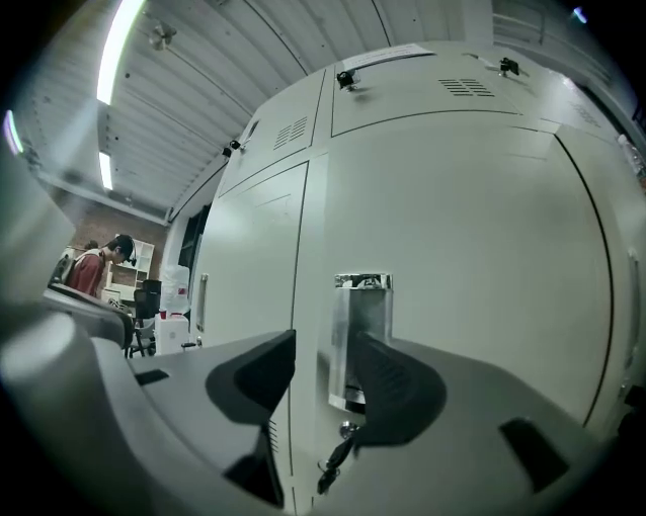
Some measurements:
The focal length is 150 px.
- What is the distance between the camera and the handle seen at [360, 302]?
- 117 mm
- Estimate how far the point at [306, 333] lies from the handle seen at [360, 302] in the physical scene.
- 55 mm
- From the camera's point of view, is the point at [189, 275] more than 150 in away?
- nope
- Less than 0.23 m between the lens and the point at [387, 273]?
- yep
